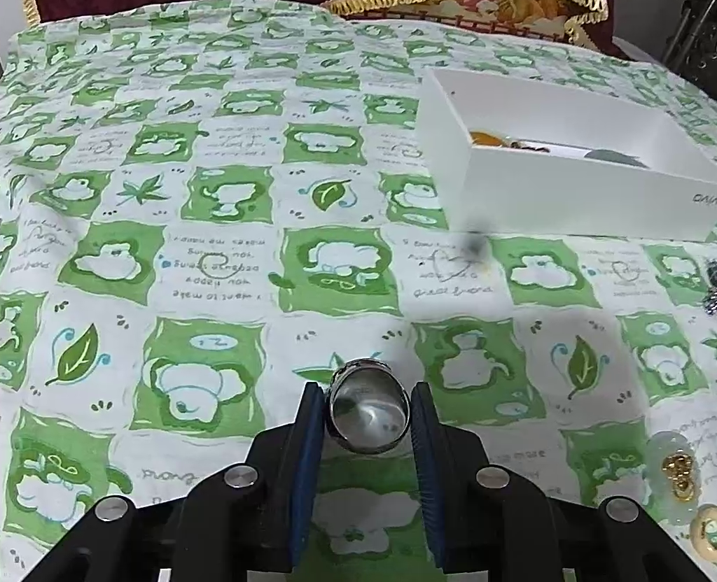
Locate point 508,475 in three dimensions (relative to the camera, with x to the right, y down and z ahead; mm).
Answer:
(30, 37, 77)

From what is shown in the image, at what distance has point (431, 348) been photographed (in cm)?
15.0

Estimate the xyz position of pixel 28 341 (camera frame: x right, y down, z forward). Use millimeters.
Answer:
(-128, 20, 130)

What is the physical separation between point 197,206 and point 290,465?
0.14m

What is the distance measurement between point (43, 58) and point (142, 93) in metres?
0.26

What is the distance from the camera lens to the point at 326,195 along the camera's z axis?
0.20 metres

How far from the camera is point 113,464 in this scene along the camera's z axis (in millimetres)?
108

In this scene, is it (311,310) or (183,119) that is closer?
(311,310)

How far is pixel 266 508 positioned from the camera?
71 mm

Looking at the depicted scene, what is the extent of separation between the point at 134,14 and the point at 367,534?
51.2 cm

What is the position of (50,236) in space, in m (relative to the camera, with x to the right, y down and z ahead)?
(-0.145, -0.025, 0.164)

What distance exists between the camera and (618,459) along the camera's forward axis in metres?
0.12

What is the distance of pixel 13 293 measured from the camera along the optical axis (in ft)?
0.47

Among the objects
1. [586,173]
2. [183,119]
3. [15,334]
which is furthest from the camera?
[183,119]

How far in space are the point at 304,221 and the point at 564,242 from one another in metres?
0.12

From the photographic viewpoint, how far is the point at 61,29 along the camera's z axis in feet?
1.12

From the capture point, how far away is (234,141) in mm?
224

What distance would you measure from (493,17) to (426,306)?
47.7cm

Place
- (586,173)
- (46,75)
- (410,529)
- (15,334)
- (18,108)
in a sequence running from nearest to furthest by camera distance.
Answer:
(410,529), (15,334), (586,173), (18,108), (46,75)

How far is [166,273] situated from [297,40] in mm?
307

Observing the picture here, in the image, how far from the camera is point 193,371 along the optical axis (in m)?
0.13

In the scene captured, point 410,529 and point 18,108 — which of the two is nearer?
point 410,529

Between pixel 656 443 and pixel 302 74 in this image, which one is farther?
pixel 302 74
